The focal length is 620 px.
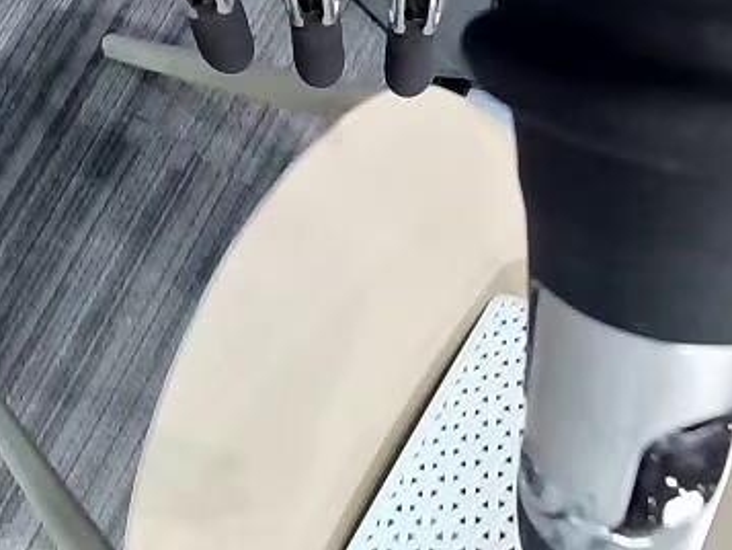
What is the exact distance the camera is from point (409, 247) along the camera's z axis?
343mm

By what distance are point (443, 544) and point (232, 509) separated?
0.391ft

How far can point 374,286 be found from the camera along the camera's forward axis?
0.33 m

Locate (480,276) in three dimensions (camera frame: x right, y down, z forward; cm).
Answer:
(7.3, 0.0, 39.5)

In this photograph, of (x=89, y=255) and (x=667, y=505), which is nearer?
(x=667, y=505)

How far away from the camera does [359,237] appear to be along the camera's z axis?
31.7 cm

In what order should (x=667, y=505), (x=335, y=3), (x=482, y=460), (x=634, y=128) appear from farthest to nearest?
(x=482, y=460)
(x=335, y=3)
(x=667, y=505)
(x=634, y=128)

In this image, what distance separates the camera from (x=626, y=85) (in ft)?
0.18

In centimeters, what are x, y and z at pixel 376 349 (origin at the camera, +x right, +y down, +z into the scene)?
(0.5, 4.1, 35.1)

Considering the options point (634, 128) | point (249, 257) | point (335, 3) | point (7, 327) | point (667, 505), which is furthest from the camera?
point (7, 327)

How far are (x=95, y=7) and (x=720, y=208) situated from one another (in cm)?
64.0

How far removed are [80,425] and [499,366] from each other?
497 millimetres

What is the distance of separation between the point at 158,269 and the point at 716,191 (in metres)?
0.69

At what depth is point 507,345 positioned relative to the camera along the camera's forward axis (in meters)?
0.40

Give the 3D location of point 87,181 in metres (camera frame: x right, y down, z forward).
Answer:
(-0.276, -0.093, 0.617)

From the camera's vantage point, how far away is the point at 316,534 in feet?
1.18

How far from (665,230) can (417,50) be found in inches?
3.90

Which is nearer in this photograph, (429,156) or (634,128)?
(634,128)

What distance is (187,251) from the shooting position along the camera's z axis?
706 millimetres

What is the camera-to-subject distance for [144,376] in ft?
2.37

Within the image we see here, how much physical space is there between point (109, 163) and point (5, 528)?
0.39 m

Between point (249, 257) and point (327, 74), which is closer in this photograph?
point (327, 74)

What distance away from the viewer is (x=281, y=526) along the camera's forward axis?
0.34 metres
